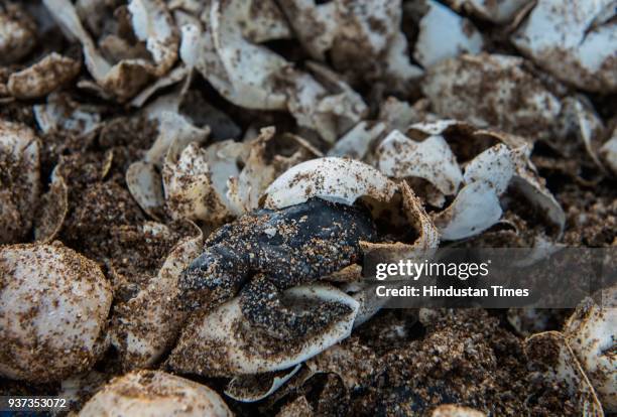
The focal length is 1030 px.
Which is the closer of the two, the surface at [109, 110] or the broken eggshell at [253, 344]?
the broken eggshell at [253, 344]
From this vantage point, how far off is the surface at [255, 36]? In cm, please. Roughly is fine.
approximately 27cm
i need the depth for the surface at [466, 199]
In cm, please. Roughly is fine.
approximately 24cm
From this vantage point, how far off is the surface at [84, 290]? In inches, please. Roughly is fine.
approximately 9in
